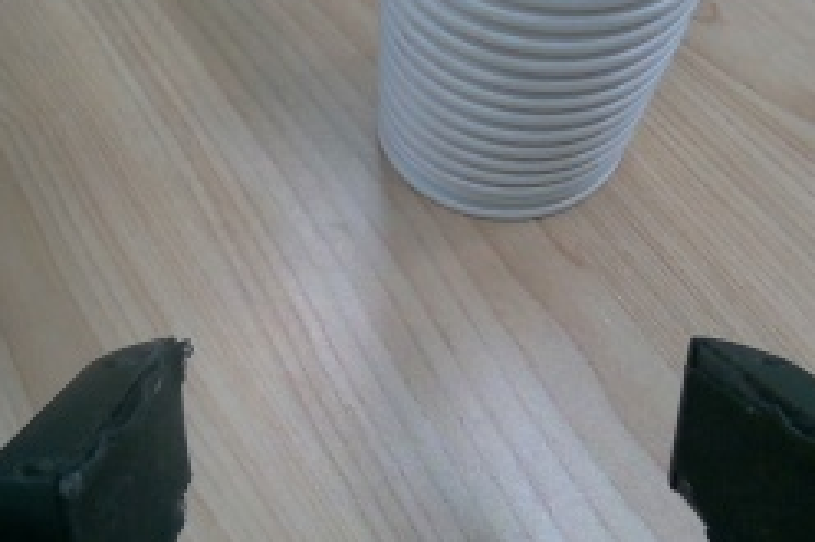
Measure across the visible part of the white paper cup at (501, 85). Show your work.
Actual size ≈ 6.6 cm
Edge pixels: (379, 85), (655, 85)
Size in pixels = 655 − 379 = 276 px
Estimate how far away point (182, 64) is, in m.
0.217
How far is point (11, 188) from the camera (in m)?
0.199
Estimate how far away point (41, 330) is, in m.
0.182
